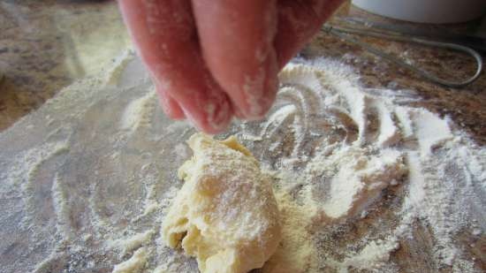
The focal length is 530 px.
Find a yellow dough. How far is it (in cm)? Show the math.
Position in the image: (224, 209)
Opposite edges: (209, 137), (234, 271)
Apparent size = √((234 - 209)² + (271 - 137)²) = 136 px
Real size ≈ 8.5 cm
Depth = focal length · real size / apparent size = 530 · 8.5 / 136 = 33.1 cm
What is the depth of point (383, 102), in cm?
45.4
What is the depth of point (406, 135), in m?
0.424
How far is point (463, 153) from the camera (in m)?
0.403
